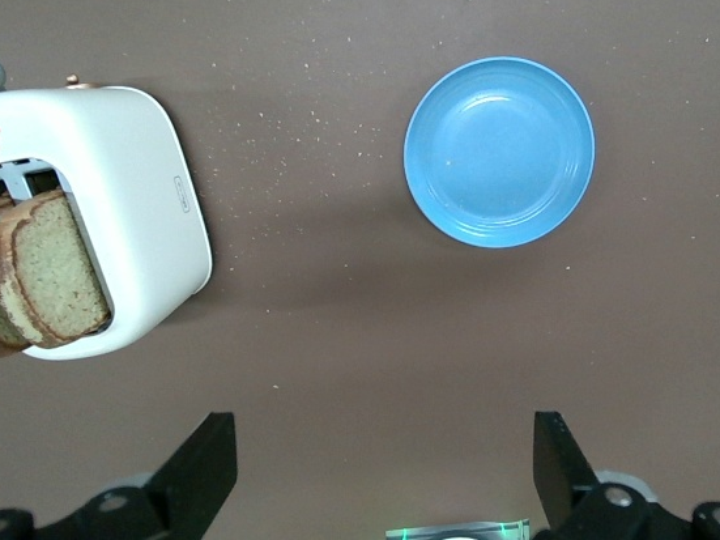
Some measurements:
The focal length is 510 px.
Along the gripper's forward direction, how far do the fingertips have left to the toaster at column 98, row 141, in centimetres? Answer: about 24.2 centimetres
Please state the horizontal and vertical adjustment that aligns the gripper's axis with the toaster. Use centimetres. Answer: 24.2 centimetres left, 11.2 centimetres up
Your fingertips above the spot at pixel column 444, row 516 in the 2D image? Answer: yes
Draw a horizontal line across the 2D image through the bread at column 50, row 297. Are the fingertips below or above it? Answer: below
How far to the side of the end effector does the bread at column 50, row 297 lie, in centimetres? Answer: 25.5 centimetres left
